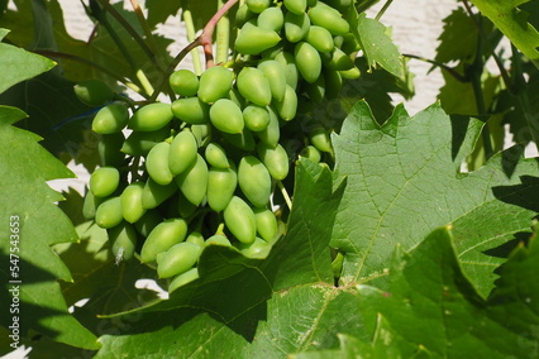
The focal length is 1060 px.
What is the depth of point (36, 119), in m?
0.552
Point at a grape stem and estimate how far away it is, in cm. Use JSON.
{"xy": [214, 20], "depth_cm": 45.3}
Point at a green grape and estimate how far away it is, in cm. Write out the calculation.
Location: (194, 181)
Edge pixels: (191, 202), (199, 154)
Apparent span = sqrt((199 - 191)^2 + (202 - 154)^2) = 49 px
True span: about 1.9 cm
Depth = focal length * true span / apparent span = 1060 * 1.9 / 49 = 41.1 cm
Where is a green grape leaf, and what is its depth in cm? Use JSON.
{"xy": [432, 191], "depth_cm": 44.6}
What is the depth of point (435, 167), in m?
0.449
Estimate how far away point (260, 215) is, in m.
0.422
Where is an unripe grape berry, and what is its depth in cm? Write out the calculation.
Location: (151, 116)
Edge pixels: (128, 125), (170, 110)
Apparent span = sqrt((170 - 128)^2 + (125 - 110)^2) = 45 px
True span: about 1.8 cm
Depth = focal length * true span / apparent span = 1060 * 1.8 / 45 = 42.4 cm
